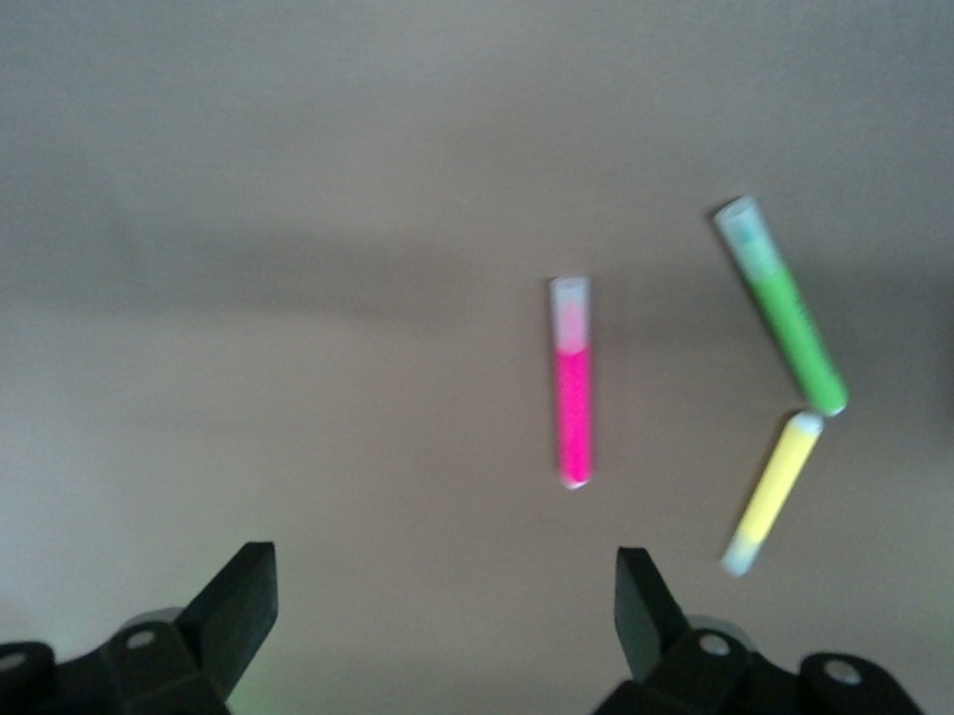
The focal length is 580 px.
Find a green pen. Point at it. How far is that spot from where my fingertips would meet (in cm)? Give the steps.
Where the fingertips would meet: at (445, 582), depth ≈ 16.4 cm
Green pen: at (740, 222), depth ≈ 24.5 cm
Ahead = object depth - fingertip depth = 24.5 - 16.4 = 8.1 cm
Right of the fingertips ≈ 12.1 cm
Down from the fingertips ≈ -12.3 cm
Total distance = sqrt(ahead^2 + right^2 + down^2) = sqrt(8.1^2 + 12.1^2 + (-12.3)^2) = 19.1 cm
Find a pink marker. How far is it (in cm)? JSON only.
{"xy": [568, 291], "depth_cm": 27.0}
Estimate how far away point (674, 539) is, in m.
0.376
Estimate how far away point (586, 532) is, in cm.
37.6
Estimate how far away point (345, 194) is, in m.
0.252
